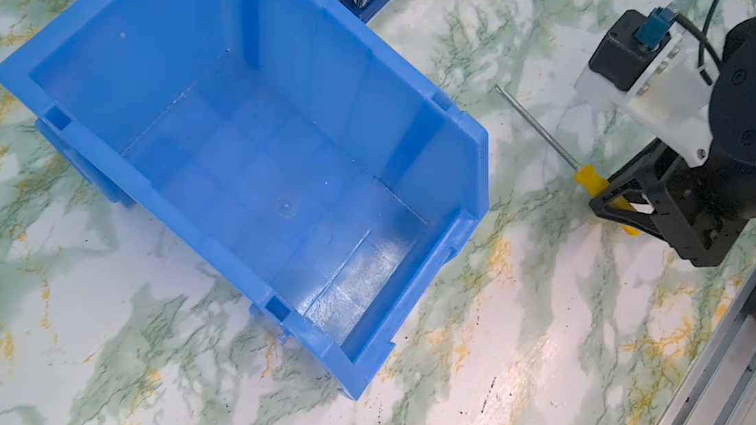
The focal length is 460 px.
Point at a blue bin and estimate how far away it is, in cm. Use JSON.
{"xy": [207, 84], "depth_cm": 35.1}
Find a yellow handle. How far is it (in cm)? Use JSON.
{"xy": [592, 181], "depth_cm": 38.1}
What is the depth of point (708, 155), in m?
0.28
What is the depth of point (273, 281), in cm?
33.2
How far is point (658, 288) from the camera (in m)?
0.40
